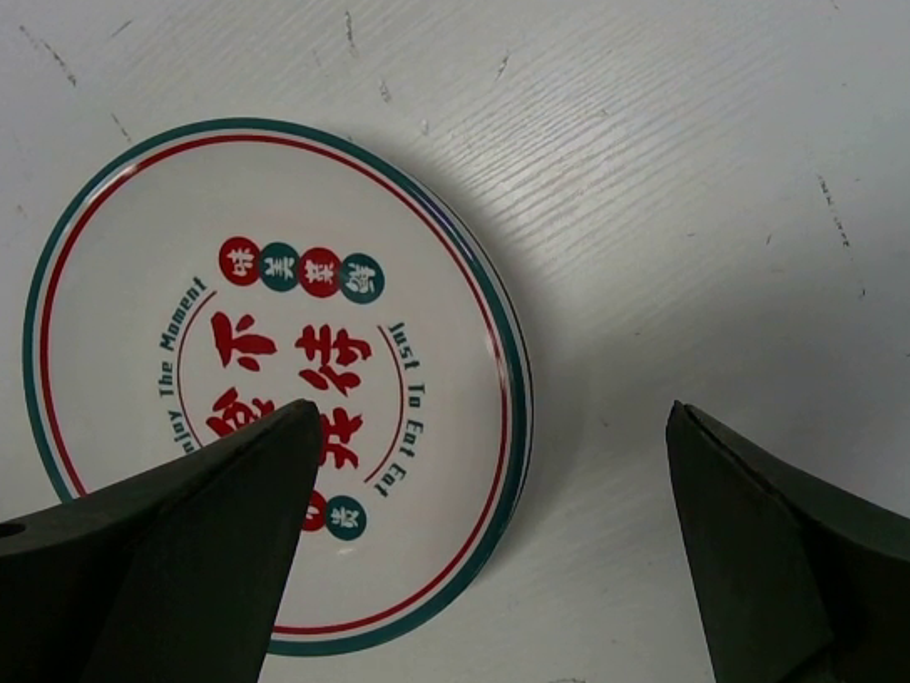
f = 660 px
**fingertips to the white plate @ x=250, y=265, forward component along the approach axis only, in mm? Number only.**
97

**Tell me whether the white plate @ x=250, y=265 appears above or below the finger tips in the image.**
above

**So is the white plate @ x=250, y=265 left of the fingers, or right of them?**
left

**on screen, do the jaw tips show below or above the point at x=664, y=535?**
above

